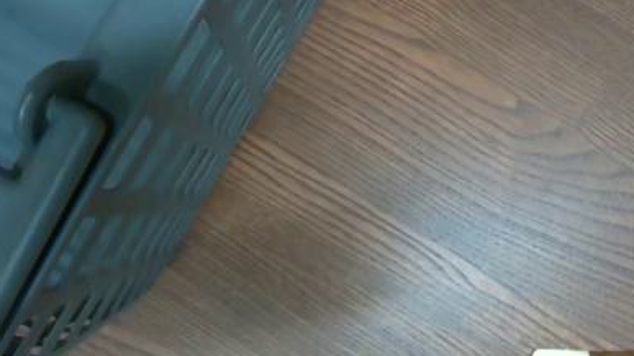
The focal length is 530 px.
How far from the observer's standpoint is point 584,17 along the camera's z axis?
38.4 centimetres

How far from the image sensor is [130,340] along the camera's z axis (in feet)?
1.263

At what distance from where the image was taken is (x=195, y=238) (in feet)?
1.271

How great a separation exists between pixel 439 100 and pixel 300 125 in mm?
103

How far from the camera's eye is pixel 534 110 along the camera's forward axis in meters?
0.381

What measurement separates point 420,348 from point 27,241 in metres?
0.312

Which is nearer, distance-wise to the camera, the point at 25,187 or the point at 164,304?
the point at 25,187

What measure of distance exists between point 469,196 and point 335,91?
0.123m

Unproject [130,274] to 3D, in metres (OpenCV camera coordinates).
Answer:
(-0.092, 0.048, 0.275)

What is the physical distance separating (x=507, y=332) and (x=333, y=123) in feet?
0.647

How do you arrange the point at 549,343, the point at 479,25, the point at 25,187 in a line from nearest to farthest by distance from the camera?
the point at 25,187, the point at 549,343, the point at 479,25

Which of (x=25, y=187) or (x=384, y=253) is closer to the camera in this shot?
(x=25, y=187)

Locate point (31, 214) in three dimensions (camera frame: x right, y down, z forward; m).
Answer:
(-0.055, 0.007, 0.110)

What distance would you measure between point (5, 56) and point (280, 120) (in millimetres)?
180

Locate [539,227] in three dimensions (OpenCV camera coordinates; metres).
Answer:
(0.164, 0.036, 0.373)

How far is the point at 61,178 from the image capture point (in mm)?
111

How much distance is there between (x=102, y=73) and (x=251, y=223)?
0.269 m

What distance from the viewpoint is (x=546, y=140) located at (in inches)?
14.88

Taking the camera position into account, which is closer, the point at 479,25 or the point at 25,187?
the point at 25,187

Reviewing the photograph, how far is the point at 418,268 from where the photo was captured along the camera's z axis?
0.376m

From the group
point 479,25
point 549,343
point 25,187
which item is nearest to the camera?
point 25,187

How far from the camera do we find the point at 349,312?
0.376 metres

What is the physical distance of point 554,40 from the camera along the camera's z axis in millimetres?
384
